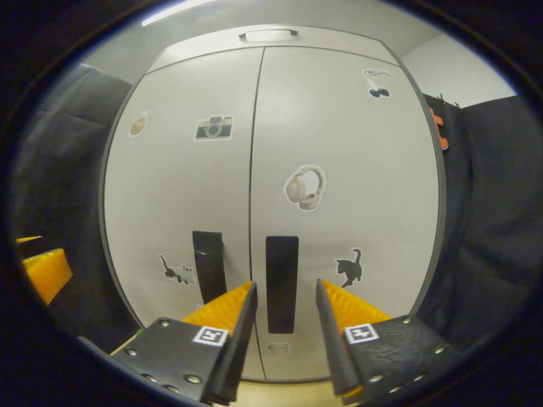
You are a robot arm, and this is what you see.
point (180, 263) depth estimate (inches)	6
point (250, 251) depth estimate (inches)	6
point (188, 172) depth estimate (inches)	6
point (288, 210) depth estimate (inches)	6
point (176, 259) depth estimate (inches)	6
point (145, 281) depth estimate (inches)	6
